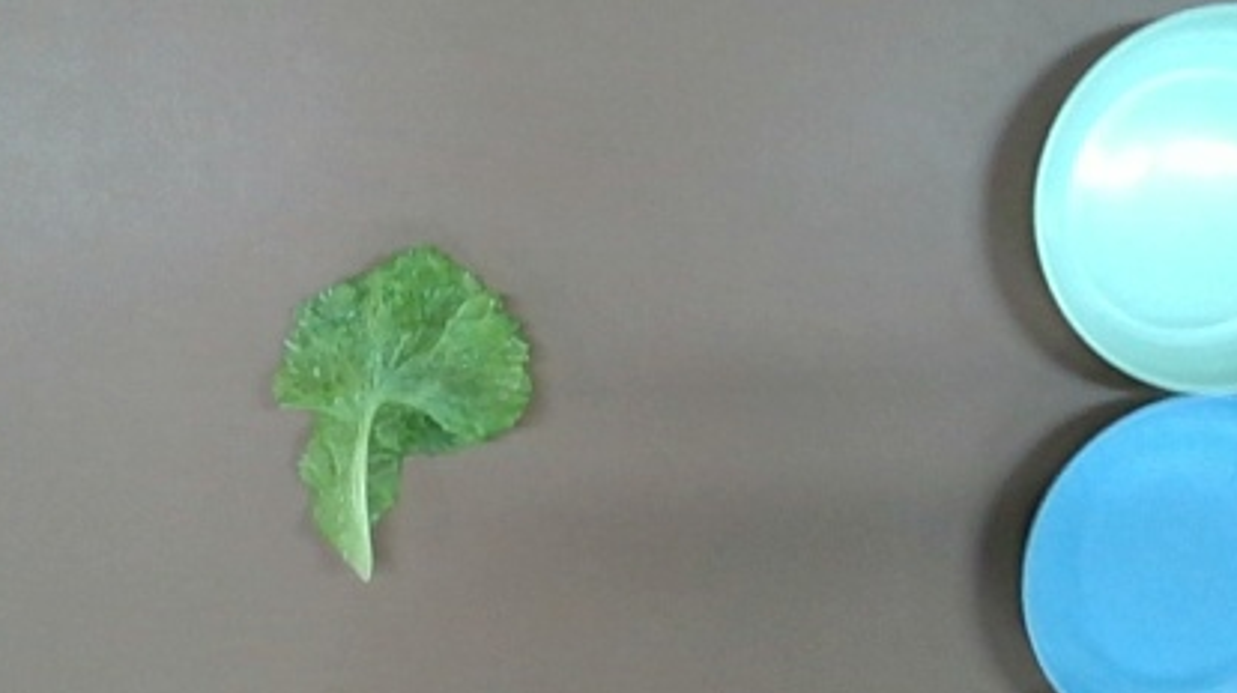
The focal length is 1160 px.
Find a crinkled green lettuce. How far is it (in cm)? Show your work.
Pixel: (410, 353)
Endpoints: (303, 476), (483, 285)
Size in the image = √((483 − 303)² + (476 − 285)²) = 262 px
True size ≈ 14.1 cm
Depth = focal length × true size ÷ size in the image = 1160 × 14.1 ÷ 262 = 62.4 cm
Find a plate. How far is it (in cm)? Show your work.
Pixel: (1220, 159)
Endpoints: (1214, 7), (1214, 389)
Size in the image = 389 − 7 = 382 px
True size ≈ 19.7 cm
Depth = focal length × true size ÷ size in the image = 1160 × 19.7 ÷ 382 = 59.8 cm
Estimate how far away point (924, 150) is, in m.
0.61
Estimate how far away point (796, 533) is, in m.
0.63
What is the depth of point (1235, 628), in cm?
63.1
